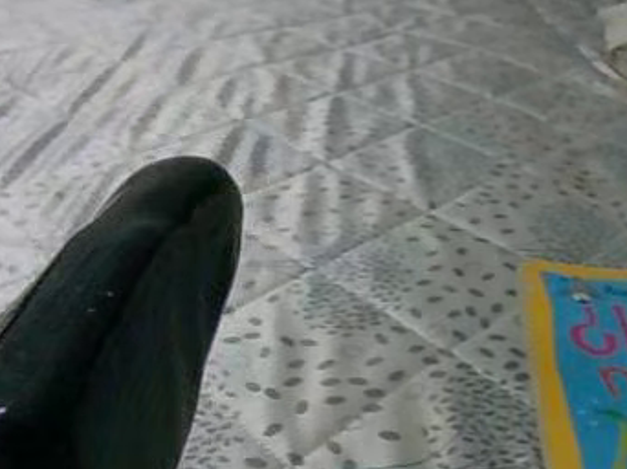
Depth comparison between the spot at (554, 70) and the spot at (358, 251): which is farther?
The spot at (554, 70).
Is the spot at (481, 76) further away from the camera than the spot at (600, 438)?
Yes.
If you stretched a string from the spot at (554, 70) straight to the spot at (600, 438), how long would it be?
Roughly 48.0 cm.
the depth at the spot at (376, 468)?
Roughly 31.9 cm.
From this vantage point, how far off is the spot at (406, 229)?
Roughly 46.8 cm.
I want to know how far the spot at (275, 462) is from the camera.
Roughly 32.4 cm.
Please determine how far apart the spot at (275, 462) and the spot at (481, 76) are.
Roughly 47.6 cm.
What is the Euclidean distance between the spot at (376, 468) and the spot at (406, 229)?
Roughly 18.2 cm.
